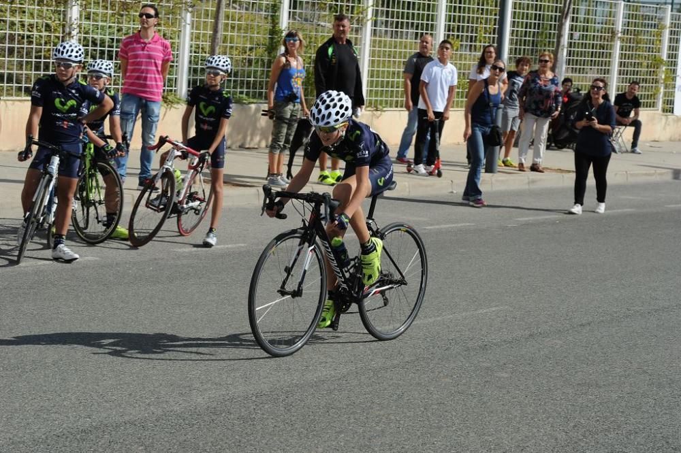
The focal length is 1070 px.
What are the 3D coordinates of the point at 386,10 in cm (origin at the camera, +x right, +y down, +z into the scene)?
(89, -419, 2066)

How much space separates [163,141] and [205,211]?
1073mm

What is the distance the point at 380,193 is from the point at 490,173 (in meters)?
10.2

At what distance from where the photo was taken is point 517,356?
270 inches

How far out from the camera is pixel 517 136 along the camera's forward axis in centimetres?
2188

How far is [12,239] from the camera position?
385 inches

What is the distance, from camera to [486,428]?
17.8 ft

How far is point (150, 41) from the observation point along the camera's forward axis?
13.1 m

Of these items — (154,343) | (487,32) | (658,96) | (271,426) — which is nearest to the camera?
(271,426)

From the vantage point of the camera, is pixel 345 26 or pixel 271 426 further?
pixel 345 26

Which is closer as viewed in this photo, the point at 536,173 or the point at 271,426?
the point at 271,426

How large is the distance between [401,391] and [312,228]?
1.15 meters

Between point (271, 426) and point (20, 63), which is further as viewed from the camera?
point (20, 63)

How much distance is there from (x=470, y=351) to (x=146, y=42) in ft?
25.1

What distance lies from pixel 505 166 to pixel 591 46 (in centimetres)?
866

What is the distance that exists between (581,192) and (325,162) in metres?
3.51

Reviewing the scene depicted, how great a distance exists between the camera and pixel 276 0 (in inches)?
738

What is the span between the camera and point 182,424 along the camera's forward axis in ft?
17.1

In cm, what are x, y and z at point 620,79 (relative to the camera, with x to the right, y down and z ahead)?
(706, -370, 2691)

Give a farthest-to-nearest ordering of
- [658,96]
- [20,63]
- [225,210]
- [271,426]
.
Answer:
[658,96] → [20,63] → [225,210] → [271,426]

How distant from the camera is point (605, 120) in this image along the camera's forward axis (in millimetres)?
13719

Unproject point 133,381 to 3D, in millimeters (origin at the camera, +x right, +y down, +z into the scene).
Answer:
(-1139, 851, 5855)

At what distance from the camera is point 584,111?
13766 mm
